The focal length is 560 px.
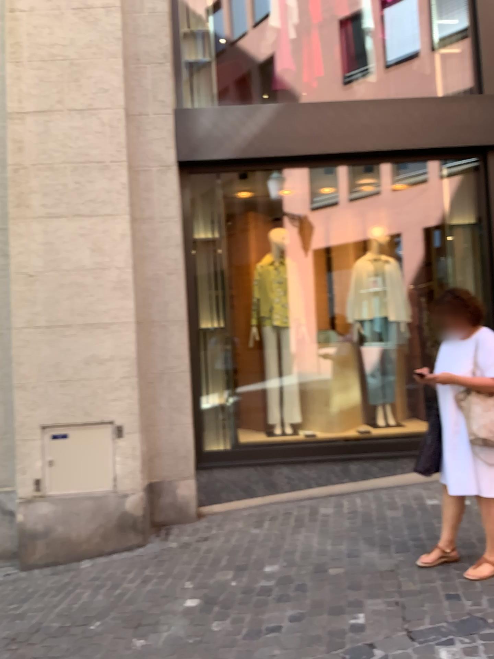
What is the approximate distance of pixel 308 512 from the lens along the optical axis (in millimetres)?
4371

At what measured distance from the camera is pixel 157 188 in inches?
182

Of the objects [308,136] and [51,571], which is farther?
[308,136]

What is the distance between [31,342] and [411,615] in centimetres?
324

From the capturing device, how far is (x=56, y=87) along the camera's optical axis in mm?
4500

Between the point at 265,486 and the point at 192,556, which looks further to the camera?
the point at 265,486

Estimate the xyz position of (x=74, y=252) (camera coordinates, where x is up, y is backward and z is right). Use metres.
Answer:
(0.59, -4.40, -1.37)

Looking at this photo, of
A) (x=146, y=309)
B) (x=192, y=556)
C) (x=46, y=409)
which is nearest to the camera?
(x=192, y=556)

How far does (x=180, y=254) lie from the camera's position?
4629mm

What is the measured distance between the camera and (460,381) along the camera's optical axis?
9.64 feet

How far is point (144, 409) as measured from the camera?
457 centimetres

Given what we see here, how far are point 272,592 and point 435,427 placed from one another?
135cm

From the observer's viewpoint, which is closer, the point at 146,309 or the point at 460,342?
the point at 460,342

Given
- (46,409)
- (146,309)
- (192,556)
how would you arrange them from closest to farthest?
(192,556)
(46,409)
(146,309)

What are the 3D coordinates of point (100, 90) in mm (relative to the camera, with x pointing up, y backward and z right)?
(1922, -4508, -1195)

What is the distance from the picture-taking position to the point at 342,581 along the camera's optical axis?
3.21m

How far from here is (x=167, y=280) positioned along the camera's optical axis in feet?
15.1

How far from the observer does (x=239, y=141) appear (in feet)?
15.5

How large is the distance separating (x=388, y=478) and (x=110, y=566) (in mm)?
2395

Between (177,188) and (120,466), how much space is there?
90.3 inches

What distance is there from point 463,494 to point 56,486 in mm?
2967

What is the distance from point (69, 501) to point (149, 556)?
0.78 m

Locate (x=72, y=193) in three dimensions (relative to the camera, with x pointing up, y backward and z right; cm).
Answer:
(107, -444, -140)
